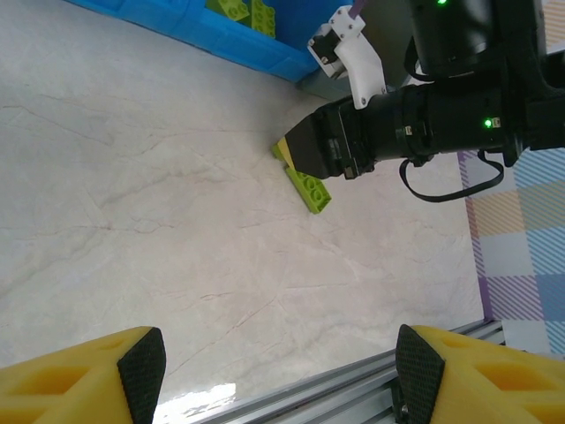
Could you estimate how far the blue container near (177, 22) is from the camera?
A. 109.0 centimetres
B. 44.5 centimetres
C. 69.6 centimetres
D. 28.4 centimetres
D.
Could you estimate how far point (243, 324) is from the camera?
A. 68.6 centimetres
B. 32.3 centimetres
B.
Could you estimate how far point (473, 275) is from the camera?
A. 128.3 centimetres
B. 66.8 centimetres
B.
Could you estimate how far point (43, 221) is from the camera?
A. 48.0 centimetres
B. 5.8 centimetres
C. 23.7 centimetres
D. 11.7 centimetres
C.
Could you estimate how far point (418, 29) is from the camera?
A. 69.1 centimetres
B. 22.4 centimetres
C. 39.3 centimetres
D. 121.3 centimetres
B.
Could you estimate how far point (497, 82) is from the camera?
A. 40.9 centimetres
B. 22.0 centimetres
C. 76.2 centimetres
B.
